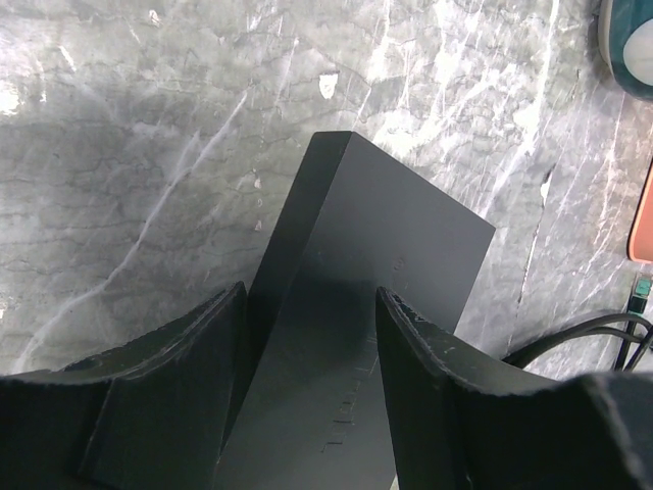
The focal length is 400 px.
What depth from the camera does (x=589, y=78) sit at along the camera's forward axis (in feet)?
0.843

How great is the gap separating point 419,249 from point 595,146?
0.685ft

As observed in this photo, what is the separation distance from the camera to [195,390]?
3.82 inches

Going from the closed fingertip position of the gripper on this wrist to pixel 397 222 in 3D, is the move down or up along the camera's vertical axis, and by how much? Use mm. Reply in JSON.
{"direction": "up", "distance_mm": 27}

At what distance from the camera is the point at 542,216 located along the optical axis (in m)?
0.262

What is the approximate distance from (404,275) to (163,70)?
4.36 inches

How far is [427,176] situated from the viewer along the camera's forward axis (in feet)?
0.641

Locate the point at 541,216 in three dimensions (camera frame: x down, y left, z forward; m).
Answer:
(-0.020, -0.142, 0.261)

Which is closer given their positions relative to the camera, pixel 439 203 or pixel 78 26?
pixel 78 26

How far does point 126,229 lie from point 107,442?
82mm

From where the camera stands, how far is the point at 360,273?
0.147 meters

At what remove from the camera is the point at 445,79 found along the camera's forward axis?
18.8cm

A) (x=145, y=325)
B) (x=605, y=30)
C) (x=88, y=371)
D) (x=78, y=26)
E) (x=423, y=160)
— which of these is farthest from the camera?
(x=605, y=30)

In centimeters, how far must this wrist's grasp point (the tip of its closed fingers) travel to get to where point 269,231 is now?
2.9

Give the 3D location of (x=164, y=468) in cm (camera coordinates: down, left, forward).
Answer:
(4.5, 3.3, 8.0)

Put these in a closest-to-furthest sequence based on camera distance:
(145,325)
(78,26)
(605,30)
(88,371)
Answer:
(88,371), (78,26), (145,325), (605,30)

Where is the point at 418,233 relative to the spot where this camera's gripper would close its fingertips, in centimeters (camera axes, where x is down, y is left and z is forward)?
(-2.3, -4.3, 0.9)

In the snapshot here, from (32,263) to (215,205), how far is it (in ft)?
0.187

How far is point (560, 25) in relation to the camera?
228mm

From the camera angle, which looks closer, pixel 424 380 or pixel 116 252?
pixel 424 380

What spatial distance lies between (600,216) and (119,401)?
1.161ft

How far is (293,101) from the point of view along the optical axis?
149mm

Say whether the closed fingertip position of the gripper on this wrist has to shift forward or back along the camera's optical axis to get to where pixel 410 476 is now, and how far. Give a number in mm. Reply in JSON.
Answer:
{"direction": "back", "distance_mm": 59}

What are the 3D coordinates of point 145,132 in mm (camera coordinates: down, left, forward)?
(-36, 56, 124)

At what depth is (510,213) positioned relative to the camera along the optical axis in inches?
9.50

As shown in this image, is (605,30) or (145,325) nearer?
(145,325)

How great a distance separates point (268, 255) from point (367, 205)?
42 mm
